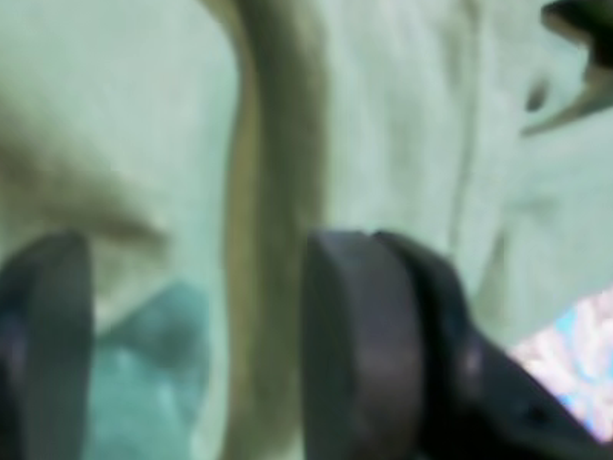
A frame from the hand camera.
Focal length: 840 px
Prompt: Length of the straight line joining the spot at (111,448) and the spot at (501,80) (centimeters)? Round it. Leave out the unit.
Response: 11

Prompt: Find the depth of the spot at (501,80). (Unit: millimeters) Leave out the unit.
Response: 179

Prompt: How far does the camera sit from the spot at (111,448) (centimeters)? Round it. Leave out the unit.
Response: 14

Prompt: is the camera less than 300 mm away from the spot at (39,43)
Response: yep

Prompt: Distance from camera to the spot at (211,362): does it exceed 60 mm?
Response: yep

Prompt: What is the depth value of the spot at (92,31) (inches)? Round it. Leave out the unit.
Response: 5

